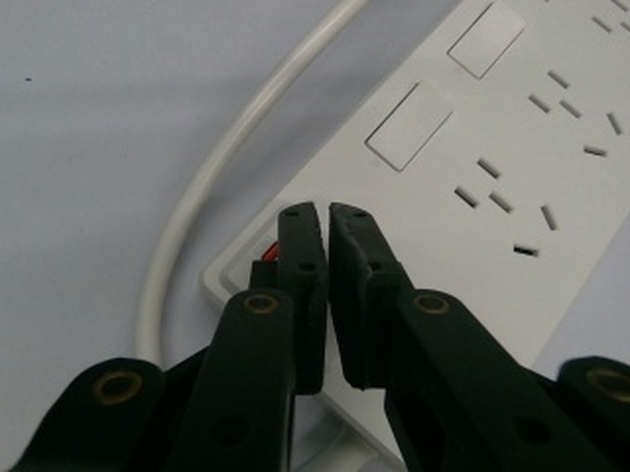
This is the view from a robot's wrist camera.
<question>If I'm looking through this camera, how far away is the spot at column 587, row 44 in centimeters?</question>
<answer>approximately 15.0 centimetres</answer>
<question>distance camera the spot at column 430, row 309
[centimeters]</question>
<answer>approximately 7.2 centimetres</answer>
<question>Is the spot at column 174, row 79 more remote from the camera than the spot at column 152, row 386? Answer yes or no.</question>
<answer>yes</answer>
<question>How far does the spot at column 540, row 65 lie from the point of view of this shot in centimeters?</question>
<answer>approximately 14.4 centimetres</answer>
